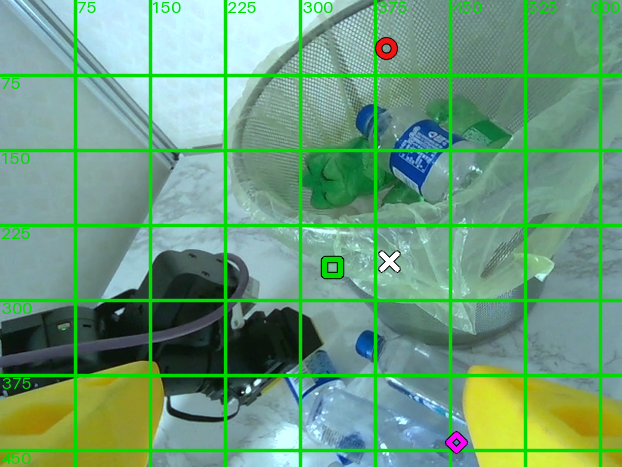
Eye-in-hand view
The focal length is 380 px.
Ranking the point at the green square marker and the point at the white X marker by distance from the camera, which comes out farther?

point at the green square marker

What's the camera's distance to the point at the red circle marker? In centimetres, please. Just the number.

37.0

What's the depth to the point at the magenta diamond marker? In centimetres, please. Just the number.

35.2

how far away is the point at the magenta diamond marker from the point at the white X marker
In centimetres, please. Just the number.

24.9

